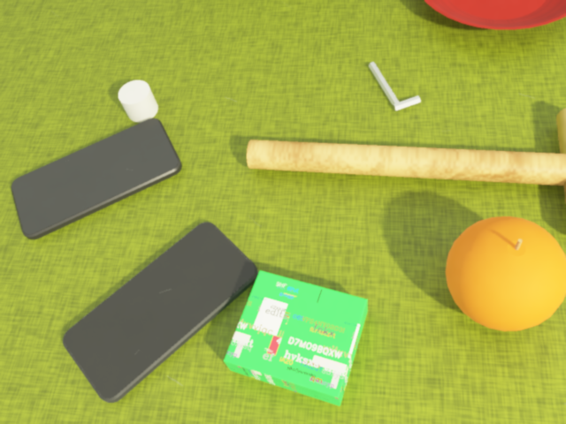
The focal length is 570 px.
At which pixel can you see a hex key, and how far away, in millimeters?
(389,91), 517 millimeters

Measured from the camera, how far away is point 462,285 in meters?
0.365

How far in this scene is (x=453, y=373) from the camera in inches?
15.19

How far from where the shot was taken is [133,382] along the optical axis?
404 mm

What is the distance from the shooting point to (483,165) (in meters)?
0.442

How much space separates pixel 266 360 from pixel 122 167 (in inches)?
9.07

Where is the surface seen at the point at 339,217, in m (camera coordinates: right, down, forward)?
(0.046, 0.005, 0.461)

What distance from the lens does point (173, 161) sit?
0.504 m

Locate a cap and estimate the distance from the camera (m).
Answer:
(138, 101), 0.524 m

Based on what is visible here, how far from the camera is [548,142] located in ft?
1.553

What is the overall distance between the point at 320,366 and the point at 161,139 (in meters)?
0.260

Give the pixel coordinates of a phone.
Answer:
(94, 178)

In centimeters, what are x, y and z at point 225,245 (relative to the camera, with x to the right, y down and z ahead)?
(-4.6, 2.6, 45.2)

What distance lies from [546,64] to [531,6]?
7.4 centimetres

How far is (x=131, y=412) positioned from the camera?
40.0 cm

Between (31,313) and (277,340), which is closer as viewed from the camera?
(277,340)

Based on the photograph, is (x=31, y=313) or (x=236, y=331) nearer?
(x=236, y=331)

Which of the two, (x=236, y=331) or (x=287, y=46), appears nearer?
(x=236, y=331)

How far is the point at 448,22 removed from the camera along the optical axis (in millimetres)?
562

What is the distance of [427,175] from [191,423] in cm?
25.9
